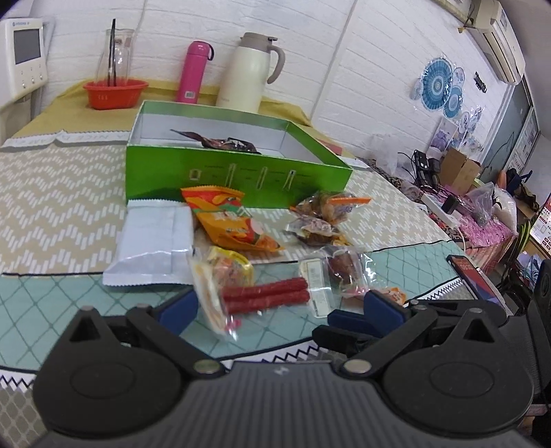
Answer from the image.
| the surface at [277, 360] observed depth (centimetres) | 16 |
| nearer the camera, the surface at [456, 167] or the surface at [107, 251] | surface at [107, 251] |
| range to the surface at [185, 140] (centimetres) | 41 |
